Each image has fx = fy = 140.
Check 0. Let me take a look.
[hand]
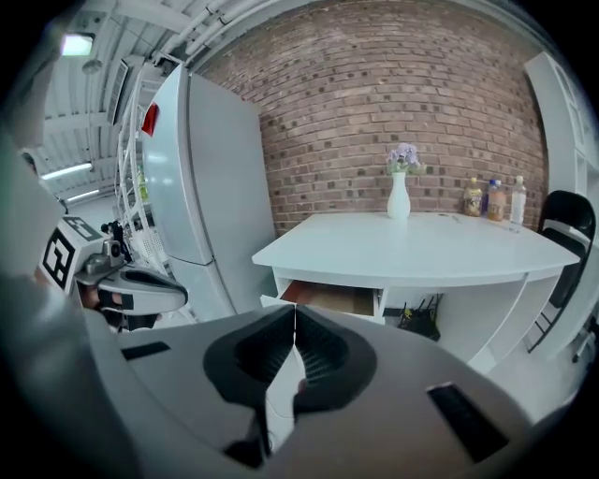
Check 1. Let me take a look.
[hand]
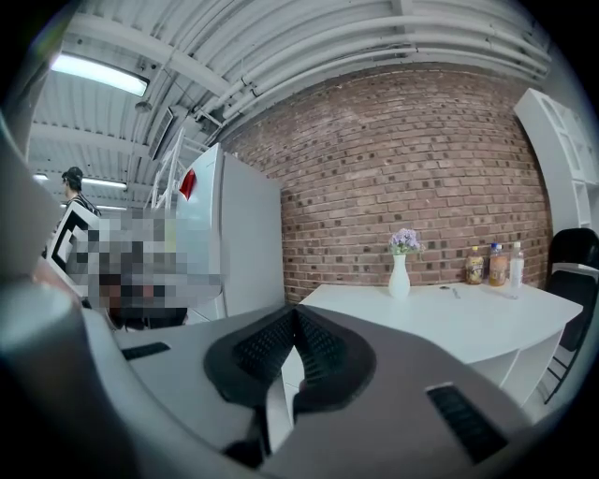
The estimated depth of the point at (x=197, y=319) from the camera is sixty-one centimetres.
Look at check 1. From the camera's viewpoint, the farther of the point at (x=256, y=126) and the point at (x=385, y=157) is the point at (x=256, y=126).
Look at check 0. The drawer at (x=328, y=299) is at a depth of forty centimetres.
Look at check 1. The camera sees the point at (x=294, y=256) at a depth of one hundred three centimetres.
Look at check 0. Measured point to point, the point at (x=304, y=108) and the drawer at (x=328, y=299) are ninety-nine centimetres apart.
